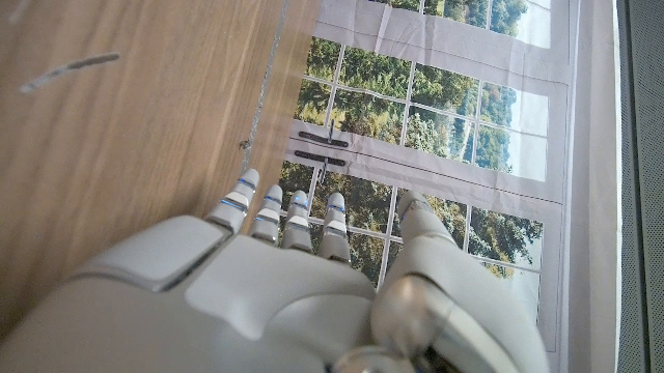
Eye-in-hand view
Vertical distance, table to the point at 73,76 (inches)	0
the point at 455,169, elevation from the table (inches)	17
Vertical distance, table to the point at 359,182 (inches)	7
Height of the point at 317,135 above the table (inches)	3
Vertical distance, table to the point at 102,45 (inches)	0
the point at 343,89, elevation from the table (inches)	4
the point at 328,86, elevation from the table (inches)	3
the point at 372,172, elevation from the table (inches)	9
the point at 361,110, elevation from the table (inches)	6
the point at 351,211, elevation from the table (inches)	7
